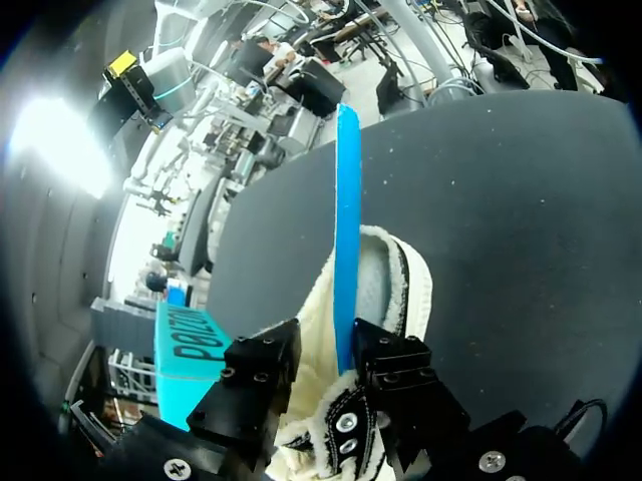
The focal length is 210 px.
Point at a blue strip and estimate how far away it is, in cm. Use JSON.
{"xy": [348, 134], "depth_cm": 9.1}
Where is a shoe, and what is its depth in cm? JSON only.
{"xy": [331, 410], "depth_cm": 8.6}
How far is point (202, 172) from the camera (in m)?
3.638
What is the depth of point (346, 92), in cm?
186.2
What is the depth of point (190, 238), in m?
1.345
